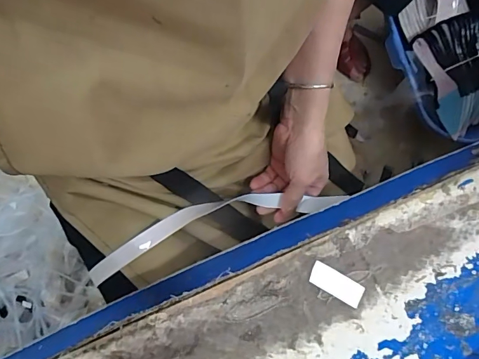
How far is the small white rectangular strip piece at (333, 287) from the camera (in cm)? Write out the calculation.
Edge pixels: (311, 269), (361, 298)
True span ≈ 4.9 cm
Span in pixels = √((361 − 311)² + (298 − 269)²) = 58 px
Focal length ≈ 400 px
Distance = focal length × true span ÷ span in pixels = 400 × 4.9 ÷ 58 = 33.8 cm
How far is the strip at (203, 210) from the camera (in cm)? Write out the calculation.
Edge pixels: (91, 281), (346, 195)
True span ≈ 31.2 cm
Span in pixels = √((346 − 91)² + (281 − 195)²) = 269 px
Distance = focal length × true span ÷ span in pixels = 400 × 31.2 ÷ 269 = 46.4 cm
